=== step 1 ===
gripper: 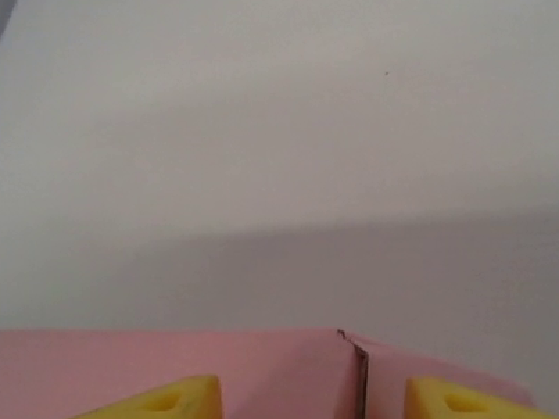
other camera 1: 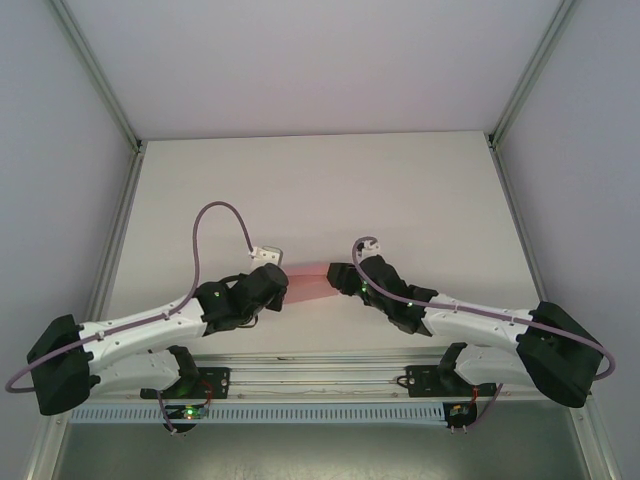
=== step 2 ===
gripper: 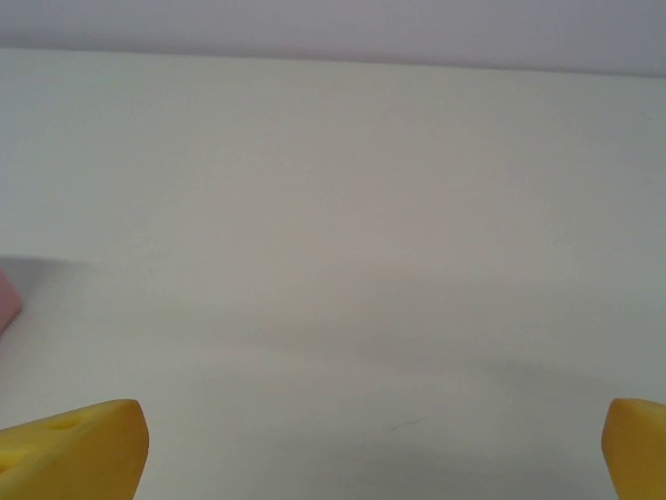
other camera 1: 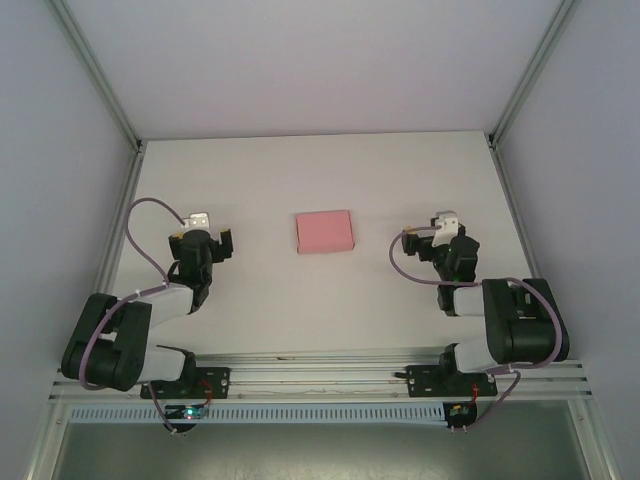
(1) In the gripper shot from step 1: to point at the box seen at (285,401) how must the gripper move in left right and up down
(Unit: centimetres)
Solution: Left 0.6 cm, down 0.2 cm.
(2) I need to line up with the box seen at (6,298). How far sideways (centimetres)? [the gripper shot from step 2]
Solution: Left 18.1 cm.
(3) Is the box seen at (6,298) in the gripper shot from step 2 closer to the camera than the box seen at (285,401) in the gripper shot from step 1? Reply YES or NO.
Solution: NO.
